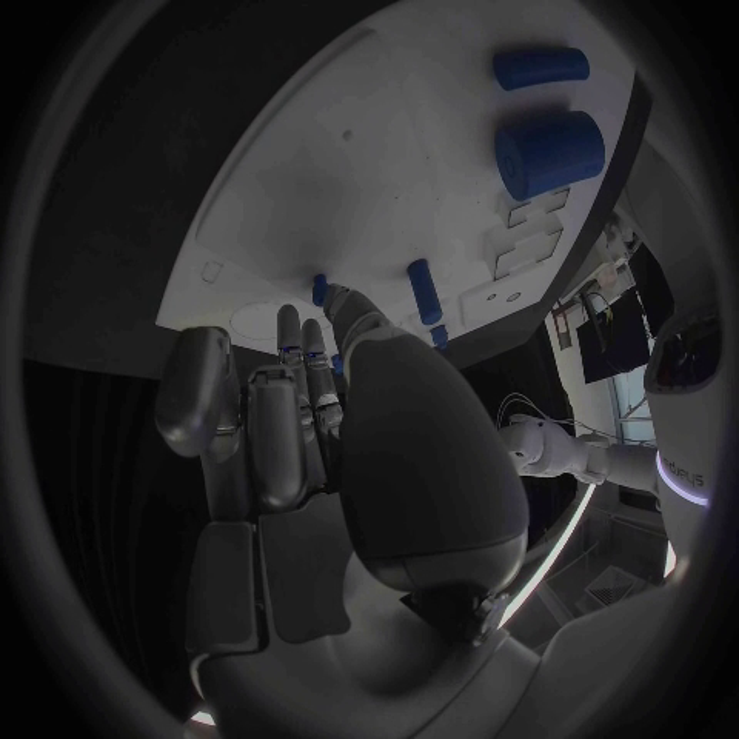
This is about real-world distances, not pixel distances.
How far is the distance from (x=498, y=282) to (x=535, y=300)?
0.584 feet

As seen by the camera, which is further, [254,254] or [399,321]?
[399,321]

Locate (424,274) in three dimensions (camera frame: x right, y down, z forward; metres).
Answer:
(0.043, -0.054, 0.139)

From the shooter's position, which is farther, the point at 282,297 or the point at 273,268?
the point at 282,297

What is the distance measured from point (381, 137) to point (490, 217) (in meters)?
0.104

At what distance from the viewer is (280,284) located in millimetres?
126

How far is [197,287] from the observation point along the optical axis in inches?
4.41

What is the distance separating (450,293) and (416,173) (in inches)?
5.82

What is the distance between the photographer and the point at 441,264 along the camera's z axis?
155mm

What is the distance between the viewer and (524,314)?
13.69 inches

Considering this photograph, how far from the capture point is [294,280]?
12.8 cm

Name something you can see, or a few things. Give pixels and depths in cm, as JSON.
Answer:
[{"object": "small blue peg", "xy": [319, 290], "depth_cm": 12.6}, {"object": "board", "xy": [354, 185], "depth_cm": 8.4}]

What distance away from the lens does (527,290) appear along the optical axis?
0.237m

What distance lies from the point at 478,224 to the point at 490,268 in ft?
0.152

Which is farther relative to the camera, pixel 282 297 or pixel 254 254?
pixel 282 297

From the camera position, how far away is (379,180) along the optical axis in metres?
0.084

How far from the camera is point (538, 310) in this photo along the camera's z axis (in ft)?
1.127

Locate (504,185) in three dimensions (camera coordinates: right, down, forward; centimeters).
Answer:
(9.4, -9.9, 10.0)
